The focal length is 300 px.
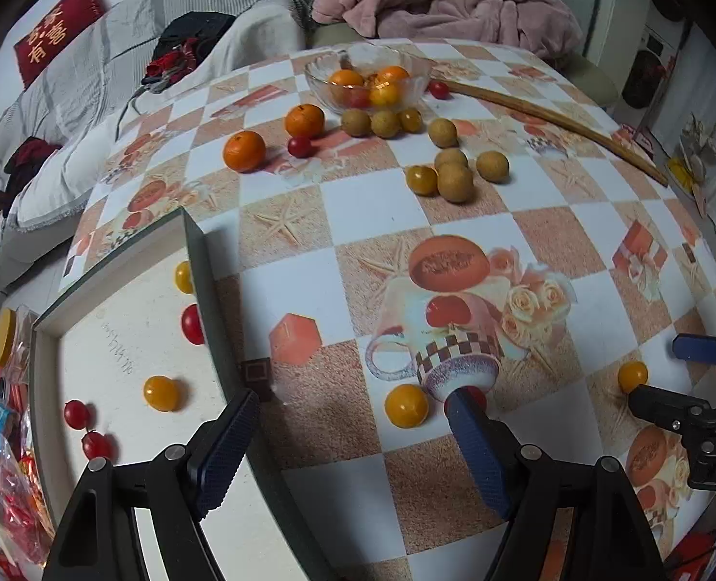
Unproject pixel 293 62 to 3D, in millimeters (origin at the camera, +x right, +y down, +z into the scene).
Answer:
(-94, -347, 345)

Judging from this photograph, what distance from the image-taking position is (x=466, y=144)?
9.19 inches

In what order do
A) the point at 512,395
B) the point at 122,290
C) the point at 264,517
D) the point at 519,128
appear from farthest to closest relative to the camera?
the point at 519,128, the point at 122,290, the point at 512,395, the point at 264,517

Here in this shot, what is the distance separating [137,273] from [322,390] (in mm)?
181

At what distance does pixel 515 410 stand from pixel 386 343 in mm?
82

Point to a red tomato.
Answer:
[475,395]

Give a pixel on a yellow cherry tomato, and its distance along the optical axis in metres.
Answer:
(405, 405), 0.129 metres

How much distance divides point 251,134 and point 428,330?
0.211 m

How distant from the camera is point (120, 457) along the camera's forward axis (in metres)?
0.128

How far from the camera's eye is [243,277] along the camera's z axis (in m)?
0.188

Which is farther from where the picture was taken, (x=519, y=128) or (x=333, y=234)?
(x=519, y=128)

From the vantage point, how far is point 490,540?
0.342 feet

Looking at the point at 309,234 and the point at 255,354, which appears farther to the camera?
the point at 309,234

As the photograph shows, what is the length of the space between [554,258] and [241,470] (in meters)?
0.239

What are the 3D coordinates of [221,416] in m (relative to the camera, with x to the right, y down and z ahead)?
(-0.046, 0.042, 0.085)

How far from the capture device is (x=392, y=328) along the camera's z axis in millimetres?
164

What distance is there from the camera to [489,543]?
0.340 feet

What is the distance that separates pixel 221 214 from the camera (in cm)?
21.7

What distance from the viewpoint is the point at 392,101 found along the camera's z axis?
0.231 metres
